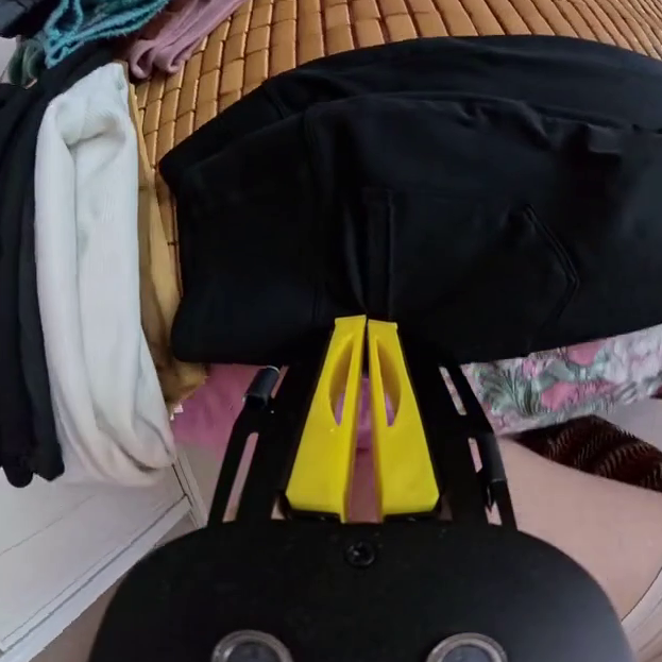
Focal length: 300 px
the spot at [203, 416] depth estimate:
9.8 in
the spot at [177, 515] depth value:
33.9 in
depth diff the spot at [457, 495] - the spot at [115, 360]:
-3.4 in
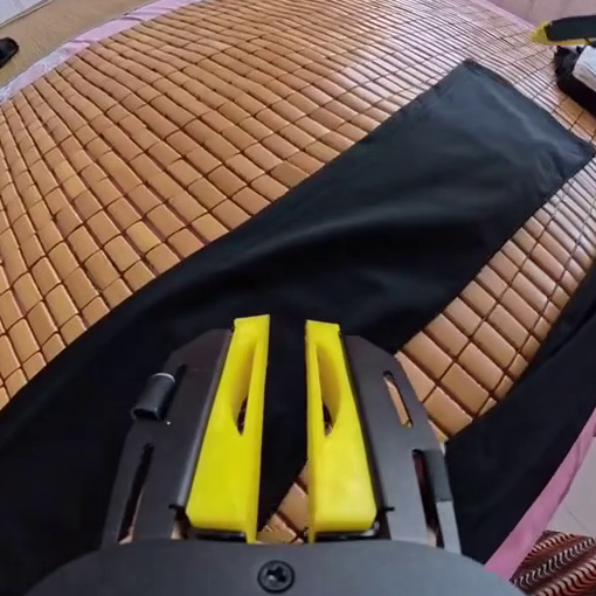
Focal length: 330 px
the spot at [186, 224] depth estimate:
11.2 in
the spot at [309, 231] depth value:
10.6 in
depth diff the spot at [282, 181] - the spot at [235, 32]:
-5.6 in
